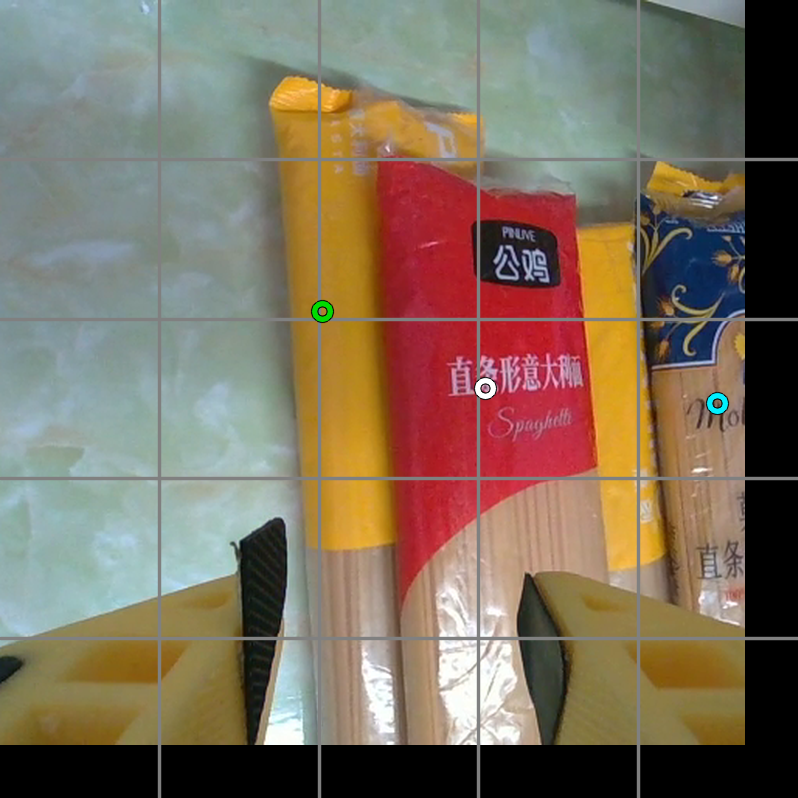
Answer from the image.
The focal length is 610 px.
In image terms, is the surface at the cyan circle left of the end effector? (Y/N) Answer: N
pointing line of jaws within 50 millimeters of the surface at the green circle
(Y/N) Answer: Y
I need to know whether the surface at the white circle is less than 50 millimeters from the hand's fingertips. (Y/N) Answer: N
